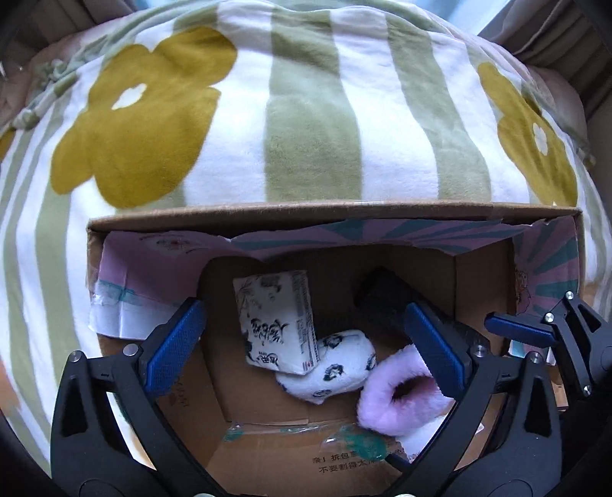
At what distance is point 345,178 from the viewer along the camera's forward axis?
16.6 centimetres

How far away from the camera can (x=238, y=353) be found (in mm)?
153

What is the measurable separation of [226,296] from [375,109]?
7.89 inches

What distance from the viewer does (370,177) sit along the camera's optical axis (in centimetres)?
16.7

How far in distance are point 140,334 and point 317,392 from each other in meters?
0.109

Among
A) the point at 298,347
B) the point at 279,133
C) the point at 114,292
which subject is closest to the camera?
the point at 114,292

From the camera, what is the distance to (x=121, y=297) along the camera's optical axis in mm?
90

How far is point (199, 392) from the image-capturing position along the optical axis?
13.1 centimetres

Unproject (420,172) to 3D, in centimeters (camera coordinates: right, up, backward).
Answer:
(9.4, 5.5, -17.0)

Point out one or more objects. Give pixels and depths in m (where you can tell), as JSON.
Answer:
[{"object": "small white pouch", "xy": [329, 373], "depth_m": 0.123}, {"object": "tissue pack", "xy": [276, 323]}, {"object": "blanket", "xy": [314, 115], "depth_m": 0.176}, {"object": "box", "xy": [329, 212]}]

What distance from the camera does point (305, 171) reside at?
0.166m

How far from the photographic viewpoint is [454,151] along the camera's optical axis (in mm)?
182

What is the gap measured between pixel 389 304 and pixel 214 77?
10.12 inches

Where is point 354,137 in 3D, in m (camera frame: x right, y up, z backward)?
(0.039, 0.083, -0.174)

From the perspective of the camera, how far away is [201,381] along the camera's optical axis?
0.139 metres

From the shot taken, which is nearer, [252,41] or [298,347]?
[298,347]

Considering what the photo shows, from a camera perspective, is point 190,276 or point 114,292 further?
point 190,276

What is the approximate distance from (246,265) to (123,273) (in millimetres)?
89
